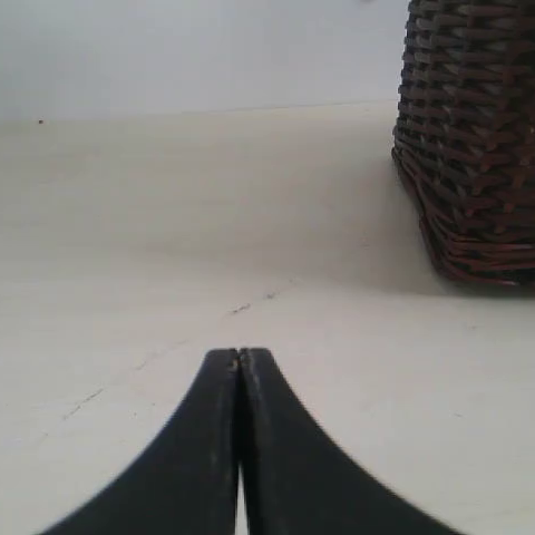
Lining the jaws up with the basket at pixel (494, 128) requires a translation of 15.5 centimetres right and 2.0 centimetres up.
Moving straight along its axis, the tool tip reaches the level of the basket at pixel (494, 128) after 23.3 centimetres.
